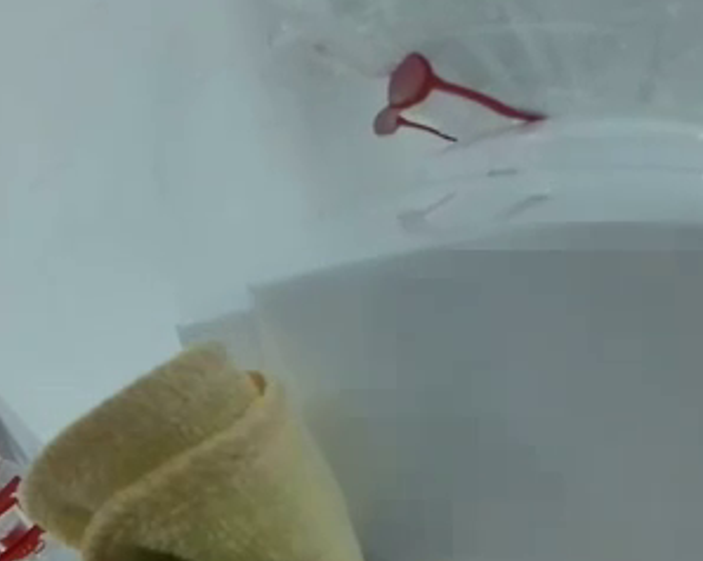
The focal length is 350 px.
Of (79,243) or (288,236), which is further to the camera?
(79,243)

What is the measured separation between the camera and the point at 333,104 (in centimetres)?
32.8

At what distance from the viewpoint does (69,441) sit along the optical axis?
0.058m

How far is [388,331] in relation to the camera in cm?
35.6

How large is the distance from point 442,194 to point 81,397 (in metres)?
0.715

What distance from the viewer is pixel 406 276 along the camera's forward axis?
346 millimetres

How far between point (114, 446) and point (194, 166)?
371 mm

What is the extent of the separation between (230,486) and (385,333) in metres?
0.304

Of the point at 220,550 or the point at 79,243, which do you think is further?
the point at 79,243

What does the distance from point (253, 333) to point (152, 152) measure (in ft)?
0.790

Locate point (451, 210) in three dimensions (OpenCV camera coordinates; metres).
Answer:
(0.086, -0.062, 0.324)

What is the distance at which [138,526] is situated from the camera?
53 mm

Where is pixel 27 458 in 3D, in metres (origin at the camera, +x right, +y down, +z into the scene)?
(-1.094, 0.522, 0.824)

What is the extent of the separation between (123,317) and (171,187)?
21.9 centimetres

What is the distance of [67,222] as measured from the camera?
18.03 inches

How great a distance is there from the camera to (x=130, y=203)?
415mm

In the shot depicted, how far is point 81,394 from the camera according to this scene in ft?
1.873

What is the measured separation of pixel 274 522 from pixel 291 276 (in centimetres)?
32.9

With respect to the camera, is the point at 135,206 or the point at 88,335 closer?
the point at 135,206

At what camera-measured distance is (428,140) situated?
0.317m

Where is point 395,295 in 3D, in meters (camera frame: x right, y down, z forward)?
(0.041, 0.014, 0.352)
